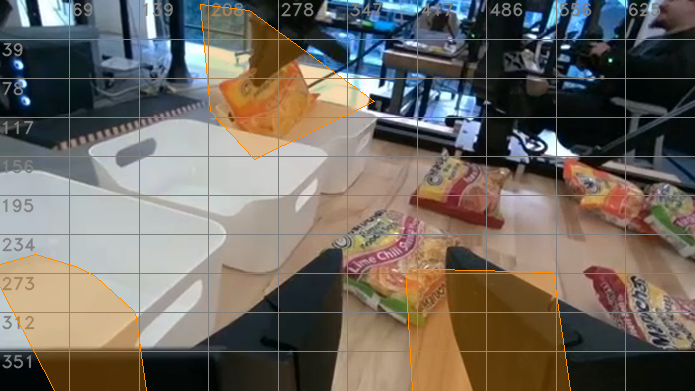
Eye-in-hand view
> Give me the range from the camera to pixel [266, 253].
It's roughly 0.366 m from the lens.
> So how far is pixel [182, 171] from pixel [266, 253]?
It comes to 0.191 m.
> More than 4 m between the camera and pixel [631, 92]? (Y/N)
N.
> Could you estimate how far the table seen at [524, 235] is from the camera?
Somewhere near 0.501 m.
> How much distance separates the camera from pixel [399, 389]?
The camera is 0.280 m from pixel [399, 389].
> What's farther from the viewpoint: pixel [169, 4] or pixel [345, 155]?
It would be pixel [169, 4].
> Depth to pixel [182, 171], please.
It's about 0.489 m away.
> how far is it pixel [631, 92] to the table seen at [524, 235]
That's roughly 1.949 m.
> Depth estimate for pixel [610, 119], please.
2.050 m, roughly.
